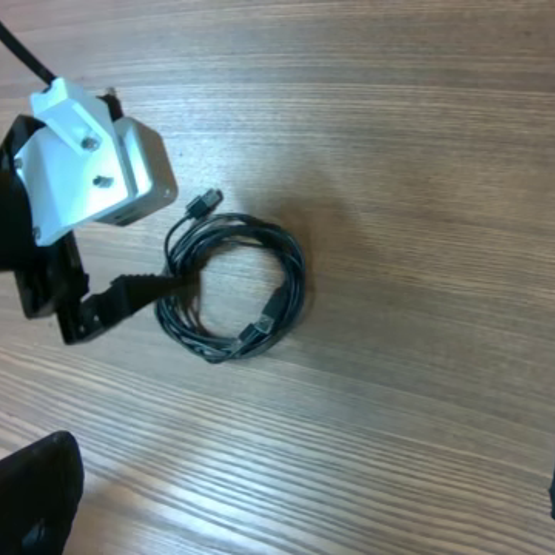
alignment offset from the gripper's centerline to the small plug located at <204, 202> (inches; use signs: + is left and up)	(4.3, -2.1)
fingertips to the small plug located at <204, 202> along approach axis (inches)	13.9
